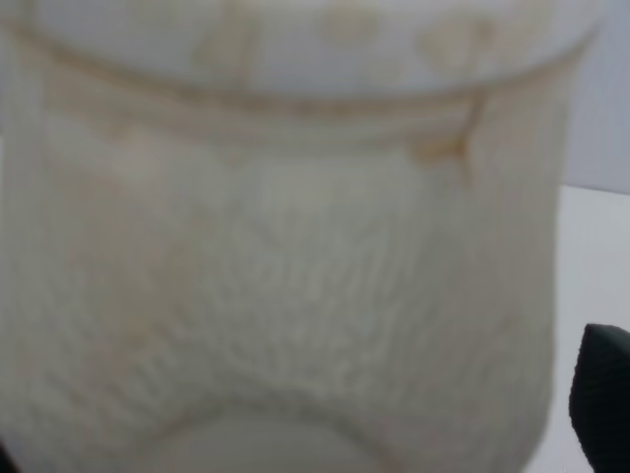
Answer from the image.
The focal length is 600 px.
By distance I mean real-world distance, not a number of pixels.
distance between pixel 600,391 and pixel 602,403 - 0.2 cm
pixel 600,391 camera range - 11.2 cm
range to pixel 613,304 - 19.2 cm
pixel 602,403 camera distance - 11.1 cm
